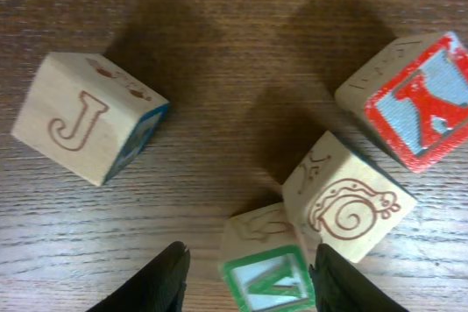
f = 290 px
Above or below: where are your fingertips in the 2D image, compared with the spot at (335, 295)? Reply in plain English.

In the 2D image, the fingertips are above the spot at (335, 295).

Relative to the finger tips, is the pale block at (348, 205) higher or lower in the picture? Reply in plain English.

The pale block at (348, 205) is higher in the picture.

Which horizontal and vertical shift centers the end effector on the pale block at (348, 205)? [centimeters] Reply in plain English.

Roughly 3.2 cm to the right and 1.8 cm up.

